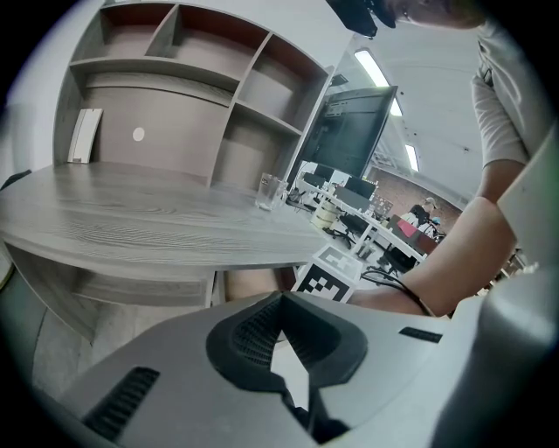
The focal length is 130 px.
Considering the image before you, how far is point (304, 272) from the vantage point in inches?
6.22

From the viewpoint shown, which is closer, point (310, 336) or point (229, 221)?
point (310, 336)

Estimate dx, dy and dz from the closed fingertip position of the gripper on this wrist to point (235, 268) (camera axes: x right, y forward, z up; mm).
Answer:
(-67, 57, -7)

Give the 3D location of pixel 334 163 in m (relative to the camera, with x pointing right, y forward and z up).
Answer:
(0.385, 0.843, 0.425)

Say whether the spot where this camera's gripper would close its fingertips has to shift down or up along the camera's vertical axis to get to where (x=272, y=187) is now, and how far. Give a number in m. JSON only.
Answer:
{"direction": "up", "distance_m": 0.151}

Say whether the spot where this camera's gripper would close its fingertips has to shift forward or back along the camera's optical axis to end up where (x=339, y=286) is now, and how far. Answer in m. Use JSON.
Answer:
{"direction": "forward", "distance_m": 0.023}

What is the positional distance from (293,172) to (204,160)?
726 mm

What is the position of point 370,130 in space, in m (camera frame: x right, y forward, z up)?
(0.563, 0.615, 0.571)

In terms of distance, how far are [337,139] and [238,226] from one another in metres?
0.971

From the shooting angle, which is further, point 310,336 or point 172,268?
point 172,268

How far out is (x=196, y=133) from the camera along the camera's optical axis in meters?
0.375

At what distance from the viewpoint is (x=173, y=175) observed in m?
0.360

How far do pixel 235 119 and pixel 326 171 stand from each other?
3.060 meters

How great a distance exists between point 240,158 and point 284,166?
0.592 feet

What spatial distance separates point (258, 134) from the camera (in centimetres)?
46.5

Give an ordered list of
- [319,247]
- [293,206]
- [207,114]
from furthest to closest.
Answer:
[293,206] → [207,114] → [319,247]

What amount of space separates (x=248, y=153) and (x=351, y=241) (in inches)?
113.19

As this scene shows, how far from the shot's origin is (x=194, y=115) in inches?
13.29

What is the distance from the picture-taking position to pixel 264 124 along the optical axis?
0.441 metres

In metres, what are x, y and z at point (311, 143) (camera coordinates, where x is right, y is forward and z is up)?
(0.262, 0.969, 0.661)

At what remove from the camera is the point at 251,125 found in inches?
17.16

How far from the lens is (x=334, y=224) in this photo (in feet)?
10.180

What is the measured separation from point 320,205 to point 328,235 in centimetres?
72.3

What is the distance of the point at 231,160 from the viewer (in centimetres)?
48.1

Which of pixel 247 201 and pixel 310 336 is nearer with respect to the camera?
pixel 310 336

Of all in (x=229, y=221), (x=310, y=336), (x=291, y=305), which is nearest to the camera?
(x=310, y=336)

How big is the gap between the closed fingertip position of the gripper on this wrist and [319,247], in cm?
22.5
